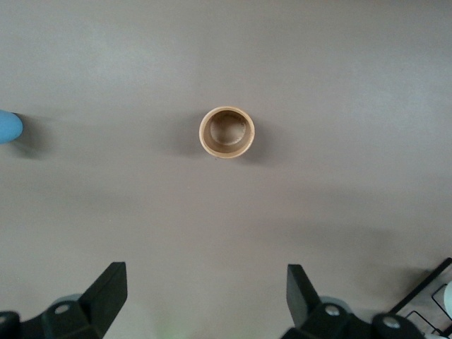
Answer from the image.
In the eye-in-hand camera, how far vertically is the tan cup at [227, 128] from the gripper's approach line? Give it in cm.
Answer:
9.7 centimeters up.
If we only count the gripper's forward direction, how far is the tan cup at [227, 128] from the fingertips? Give it in cm.
Answer:
37.7 centimeters.
State whether the tan cup at [227, 128] appears left or right of the gripper.
Answer:
Right.
